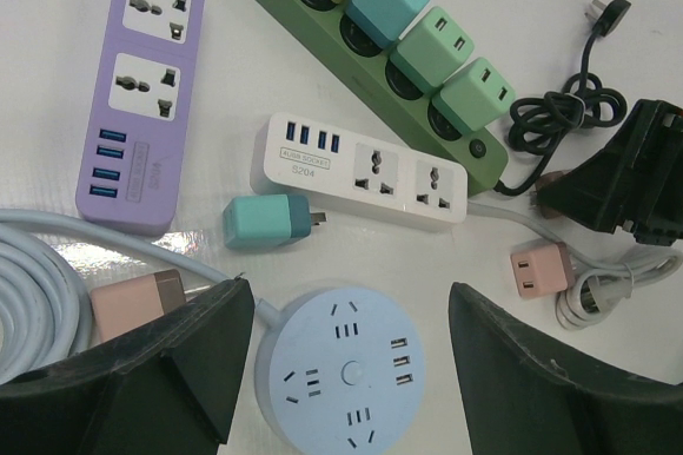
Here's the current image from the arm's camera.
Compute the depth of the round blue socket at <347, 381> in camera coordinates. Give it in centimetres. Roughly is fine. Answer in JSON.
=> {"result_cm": 28}
